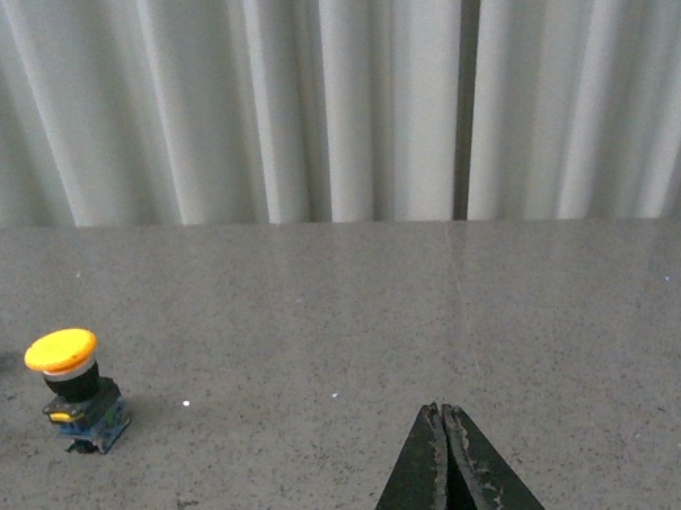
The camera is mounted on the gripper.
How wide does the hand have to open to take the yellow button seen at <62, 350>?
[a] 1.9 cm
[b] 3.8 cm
[b] 3.8 cm

